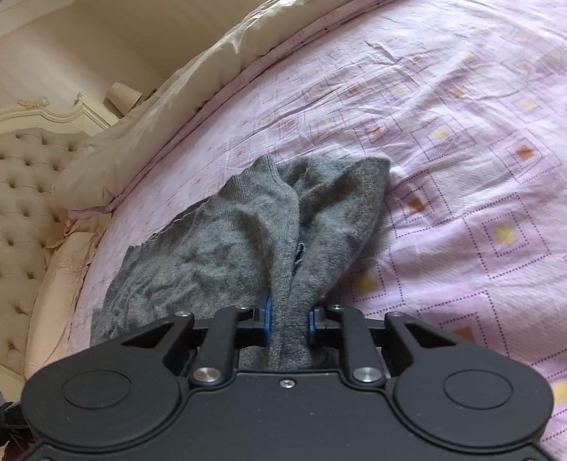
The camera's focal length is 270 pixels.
(1) From the camera, how far is the spot at (331,226)? In cm, please. Just the number.
Solution: 14.0
(2) As seen in the photo, which lies farther from the camera: the spot at (408,148) or the spot at (173,45)?
Solution: spot at (173,45)
(3) Which one is less deep in the scene, the spot at (469,55) or the spot at (80,179)?
Solution: spot at (469,55)
